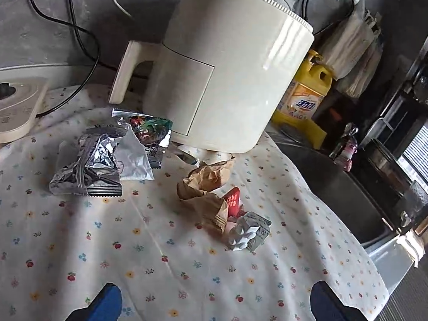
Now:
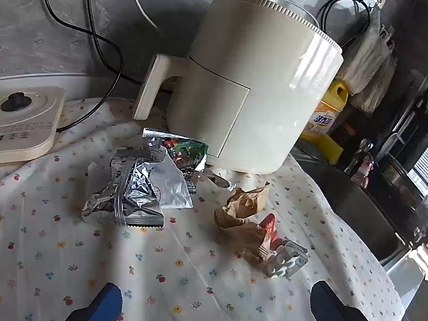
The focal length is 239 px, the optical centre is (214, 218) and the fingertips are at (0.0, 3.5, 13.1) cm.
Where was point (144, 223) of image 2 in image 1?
[104, 193]
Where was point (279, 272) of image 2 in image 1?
[240, 243]
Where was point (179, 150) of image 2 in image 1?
[146, 128]
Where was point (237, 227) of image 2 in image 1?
[197, 198]
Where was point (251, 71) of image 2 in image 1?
[220, 53]
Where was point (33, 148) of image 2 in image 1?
[12, 131]
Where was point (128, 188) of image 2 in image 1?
[89, 160]
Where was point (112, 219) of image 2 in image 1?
[75, 189]
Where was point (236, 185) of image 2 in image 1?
[204, 161]
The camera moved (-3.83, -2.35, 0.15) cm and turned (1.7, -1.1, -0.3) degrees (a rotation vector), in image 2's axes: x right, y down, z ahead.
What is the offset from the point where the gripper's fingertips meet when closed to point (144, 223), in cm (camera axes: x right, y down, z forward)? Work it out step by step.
In image 1: (104, 193)
Lens distortion: too large to triangulate
Estimated depth ~ 21.4 cm
Right of the camera = (x - centre x) * depth / focal length = (144 - 214) * 21.4 / 239 = -6.3 cm
Down from the camera = (y - centre y) * depth / focal length = (223 - 218) * 21.4 / 239 = 0.4 cm
Offset = (right, down, depth) - fingertips = (-6.3, 0.4, 21.4) - (0.0, 3.5, 13.1) = (-6.3, -3.1, 8.3) cm
Would closing now pinch that exact spot? no
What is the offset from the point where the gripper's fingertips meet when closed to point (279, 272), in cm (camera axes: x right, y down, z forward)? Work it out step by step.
In image 1: (240, 243)
Lens distortion: too large to triangulate
Estimated depth ~ 24.6 cm
Right of the camera ~ 7.0 cm
Down from the camera ~ 5.8 cm
Offset = (right, down, depth) - fingertips = (7.0, 5.8, 24.6) - (0.0, 3.5, 13.1) = (7.0, 2.3, 11.5) cm
Would closing now pinch that exact spot? no
